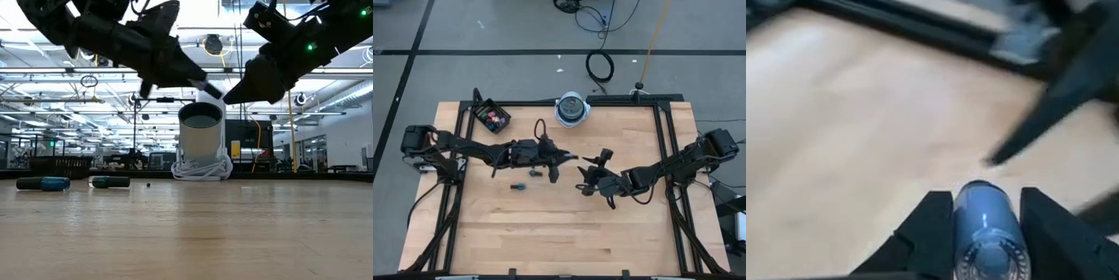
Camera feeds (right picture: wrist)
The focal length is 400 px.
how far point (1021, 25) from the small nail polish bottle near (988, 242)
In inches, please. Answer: 21.5 inches.
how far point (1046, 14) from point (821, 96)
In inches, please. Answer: 10.7 inches.
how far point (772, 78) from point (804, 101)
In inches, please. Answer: 2.0 inches.
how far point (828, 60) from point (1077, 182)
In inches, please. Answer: 11.9 inches.
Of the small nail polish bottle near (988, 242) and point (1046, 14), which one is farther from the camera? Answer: Point (1046, 14).
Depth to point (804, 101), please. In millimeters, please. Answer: 406 millimeters.
